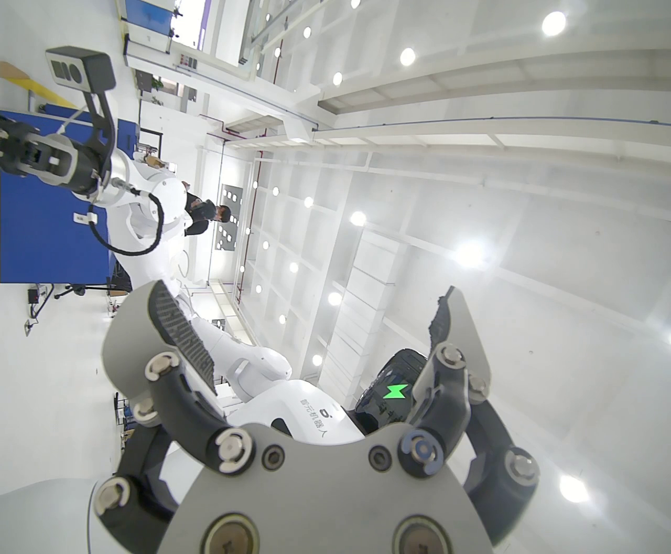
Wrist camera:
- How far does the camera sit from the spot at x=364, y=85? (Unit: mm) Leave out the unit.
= 4558
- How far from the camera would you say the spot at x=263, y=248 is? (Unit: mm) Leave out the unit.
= 8492
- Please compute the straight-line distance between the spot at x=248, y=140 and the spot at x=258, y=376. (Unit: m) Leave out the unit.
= 8.842
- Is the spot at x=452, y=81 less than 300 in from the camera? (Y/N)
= Y
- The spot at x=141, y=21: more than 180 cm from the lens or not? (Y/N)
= Y
